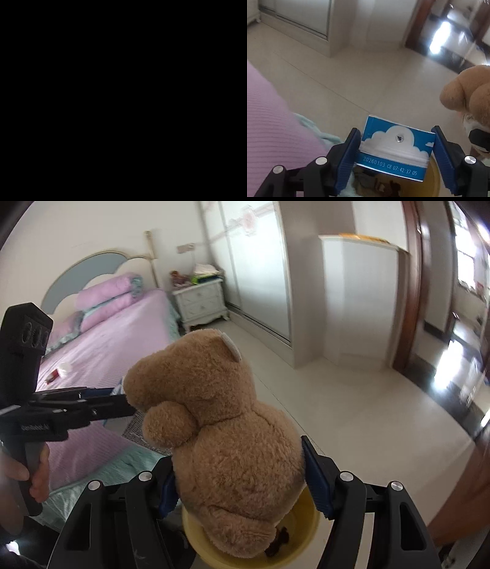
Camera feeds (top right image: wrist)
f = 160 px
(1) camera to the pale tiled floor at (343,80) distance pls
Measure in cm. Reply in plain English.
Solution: 91.9 cm.
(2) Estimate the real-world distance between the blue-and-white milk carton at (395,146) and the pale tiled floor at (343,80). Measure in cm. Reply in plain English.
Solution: approx 84.5 cm
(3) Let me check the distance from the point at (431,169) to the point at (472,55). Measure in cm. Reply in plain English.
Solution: Close to 181.4 cm.
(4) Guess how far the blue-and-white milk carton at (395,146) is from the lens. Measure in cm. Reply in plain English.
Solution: 10.4 cm, roughly.
